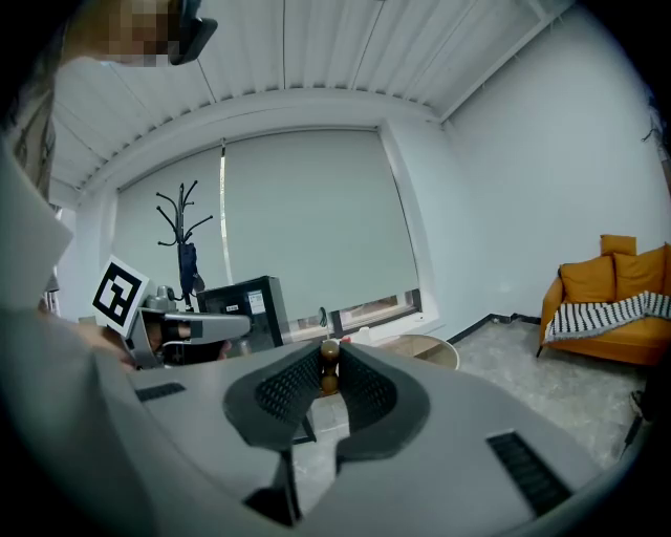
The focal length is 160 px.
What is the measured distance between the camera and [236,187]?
3.975ft

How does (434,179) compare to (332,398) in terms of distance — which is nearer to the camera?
(332,398)

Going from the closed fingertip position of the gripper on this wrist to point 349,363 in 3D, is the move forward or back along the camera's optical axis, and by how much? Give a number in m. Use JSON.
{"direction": "back", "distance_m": 0.021}

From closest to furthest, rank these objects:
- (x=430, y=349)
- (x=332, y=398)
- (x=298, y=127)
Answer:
(x=430, y=349) → (x=332, y=398) → (x=298, y=127)

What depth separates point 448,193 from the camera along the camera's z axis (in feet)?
4.54

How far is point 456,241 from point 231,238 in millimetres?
2103

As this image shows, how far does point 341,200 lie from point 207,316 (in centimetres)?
141.2

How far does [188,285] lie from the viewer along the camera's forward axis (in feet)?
2.15

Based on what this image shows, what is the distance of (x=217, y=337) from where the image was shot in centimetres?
14.4

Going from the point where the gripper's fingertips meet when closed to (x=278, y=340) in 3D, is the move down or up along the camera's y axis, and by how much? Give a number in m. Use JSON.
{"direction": "down", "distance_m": 0.293}

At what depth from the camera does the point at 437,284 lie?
129.8 cm

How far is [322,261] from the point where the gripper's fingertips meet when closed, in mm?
1223

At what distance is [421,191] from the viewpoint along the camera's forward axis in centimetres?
131.8

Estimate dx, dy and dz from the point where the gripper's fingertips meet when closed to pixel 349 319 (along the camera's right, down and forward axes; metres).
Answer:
(0.150, 0.481, 1.498)

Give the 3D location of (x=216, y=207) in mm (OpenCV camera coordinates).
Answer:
(-1064, -544, 1172)

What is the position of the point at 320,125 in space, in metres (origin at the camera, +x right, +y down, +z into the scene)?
(-0.167, -1.530, 1.362)

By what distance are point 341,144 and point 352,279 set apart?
138.9 centimetres

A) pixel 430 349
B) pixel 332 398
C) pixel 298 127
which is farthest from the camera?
pixel 298 127

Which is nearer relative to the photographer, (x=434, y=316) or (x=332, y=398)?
(x=332, y=398)

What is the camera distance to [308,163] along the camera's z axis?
4.387ft

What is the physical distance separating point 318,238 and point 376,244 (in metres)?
0.53

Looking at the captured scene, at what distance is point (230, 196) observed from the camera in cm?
119.9

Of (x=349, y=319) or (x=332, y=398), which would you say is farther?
(x=349, y=319)

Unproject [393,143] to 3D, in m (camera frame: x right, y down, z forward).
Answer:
(0.601, -1.301, 1.351)

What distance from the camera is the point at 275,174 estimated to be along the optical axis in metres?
1.28

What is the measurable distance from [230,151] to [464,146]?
8.699 ft

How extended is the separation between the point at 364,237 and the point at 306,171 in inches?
32.19
